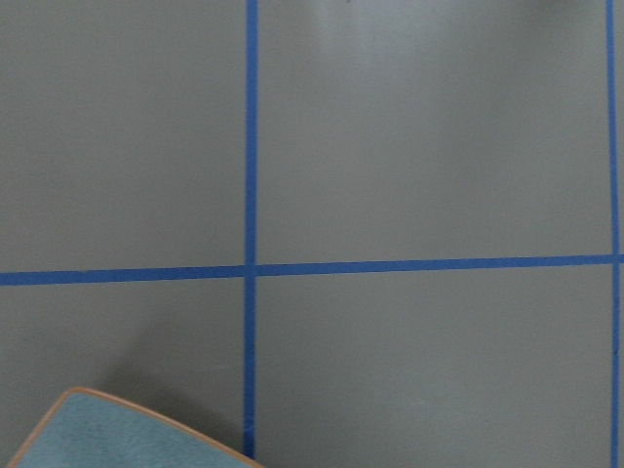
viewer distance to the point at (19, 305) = 350 millimetres
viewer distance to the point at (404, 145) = 434 millimetres
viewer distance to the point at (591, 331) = 497 millimetres
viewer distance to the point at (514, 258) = 469 millimetres
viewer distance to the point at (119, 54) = 367 millimetres
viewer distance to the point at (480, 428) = 461 millimetres
